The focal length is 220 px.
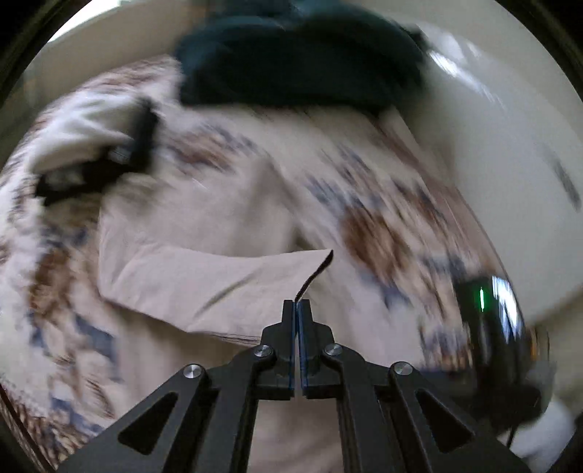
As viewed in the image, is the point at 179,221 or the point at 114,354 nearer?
the point at 114,354

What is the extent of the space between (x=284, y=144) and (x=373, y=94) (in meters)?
0.36

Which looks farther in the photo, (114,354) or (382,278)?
(382,278)

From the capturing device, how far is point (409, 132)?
537 millimetres

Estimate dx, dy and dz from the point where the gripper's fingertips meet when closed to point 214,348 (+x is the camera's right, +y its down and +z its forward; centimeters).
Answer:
(-8.1, 7.0, 7.6)

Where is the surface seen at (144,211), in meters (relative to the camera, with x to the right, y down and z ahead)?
(-0.222, -0.053, 0.280)

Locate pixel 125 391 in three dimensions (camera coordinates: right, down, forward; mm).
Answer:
(-192, 165, 161)

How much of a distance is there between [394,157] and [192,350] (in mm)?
576

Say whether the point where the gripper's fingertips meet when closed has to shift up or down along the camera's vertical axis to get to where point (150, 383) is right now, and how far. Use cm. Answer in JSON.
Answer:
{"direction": "down", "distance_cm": 11.6}

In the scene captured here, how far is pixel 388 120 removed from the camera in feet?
1.82

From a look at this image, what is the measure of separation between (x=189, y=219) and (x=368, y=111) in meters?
0.63

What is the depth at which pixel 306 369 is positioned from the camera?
0.07m

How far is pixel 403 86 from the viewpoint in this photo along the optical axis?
1.620 ft

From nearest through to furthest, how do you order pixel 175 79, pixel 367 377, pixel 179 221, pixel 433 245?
1. pixel 367 377
2. pixel 179 221
3. pixel 433 245
4. pixel 175 79

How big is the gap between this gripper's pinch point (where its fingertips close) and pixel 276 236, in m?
0.18

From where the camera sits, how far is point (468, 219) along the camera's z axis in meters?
0.46

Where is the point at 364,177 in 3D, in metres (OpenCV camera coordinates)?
(0.145, -0.142, 0.425)

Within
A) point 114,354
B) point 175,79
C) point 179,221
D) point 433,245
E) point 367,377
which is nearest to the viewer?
point 367,377

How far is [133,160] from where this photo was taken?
28.2cm

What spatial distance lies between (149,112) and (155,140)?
6.4 cm

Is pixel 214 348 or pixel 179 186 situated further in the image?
pixel 179 186

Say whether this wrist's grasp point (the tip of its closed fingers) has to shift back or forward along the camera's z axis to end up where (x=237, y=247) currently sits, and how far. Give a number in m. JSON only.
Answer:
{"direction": "forward", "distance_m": 0.154}

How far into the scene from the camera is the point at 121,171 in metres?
0.28

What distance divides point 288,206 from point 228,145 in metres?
0.19

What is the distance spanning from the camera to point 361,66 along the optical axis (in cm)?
43.7

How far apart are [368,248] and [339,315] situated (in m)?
0.12

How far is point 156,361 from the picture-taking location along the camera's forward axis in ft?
0.63
